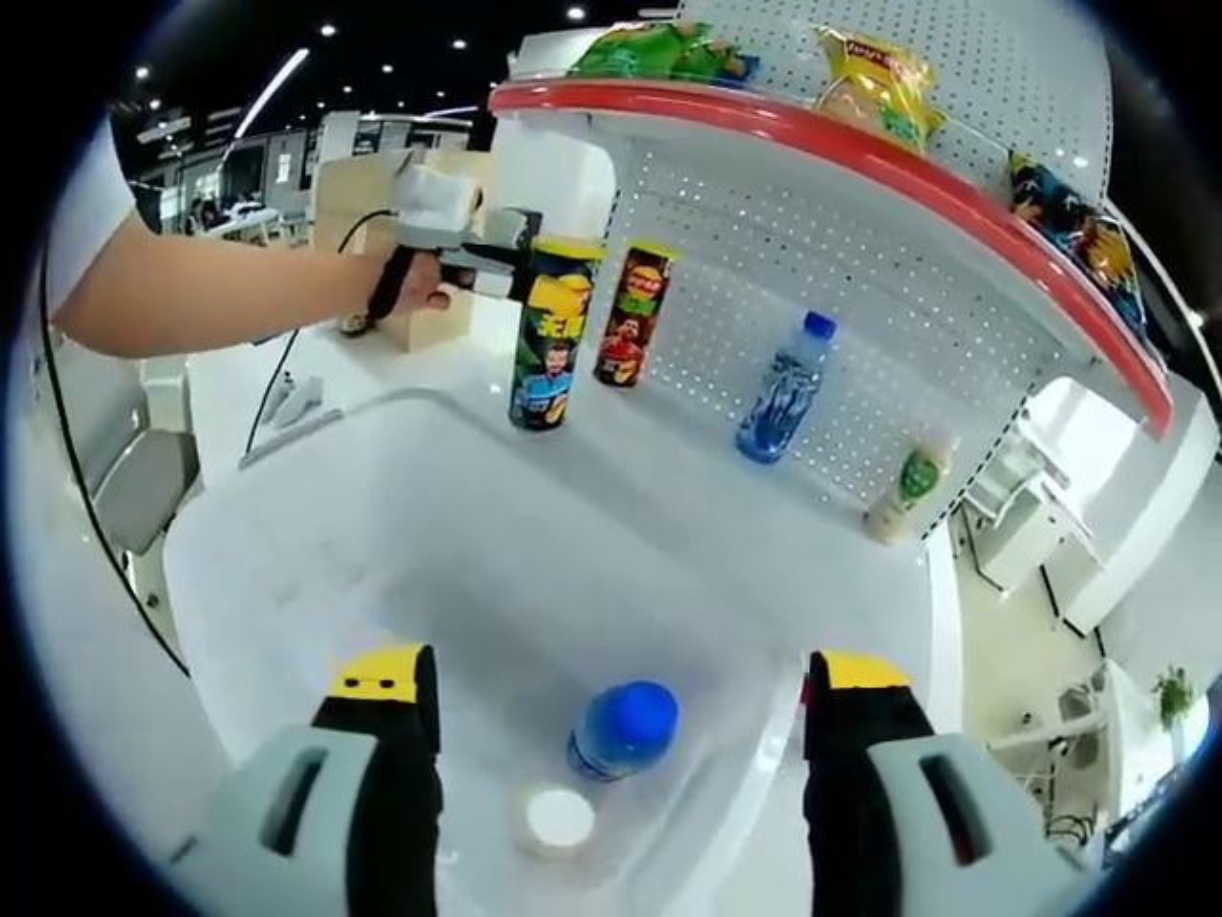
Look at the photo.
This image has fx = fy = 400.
Input: 3 in wide hole, the red can pass or not
Output: Yes
Input: Identify whichever of the red can and the white plastic shopping basket lies farther from the camera.
Output: The red can
Input: Give the depth of the counter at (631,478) relative to the camera. No need to be exact.
Output: 17 in
